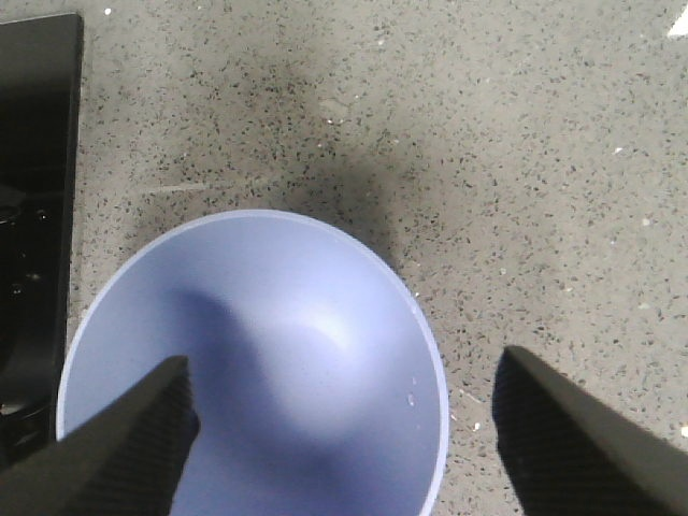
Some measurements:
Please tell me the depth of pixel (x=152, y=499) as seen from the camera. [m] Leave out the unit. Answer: 0.091
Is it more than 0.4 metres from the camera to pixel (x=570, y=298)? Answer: no
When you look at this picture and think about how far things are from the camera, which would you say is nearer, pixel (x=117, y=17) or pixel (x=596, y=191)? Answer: pixel (x=596, y=191)
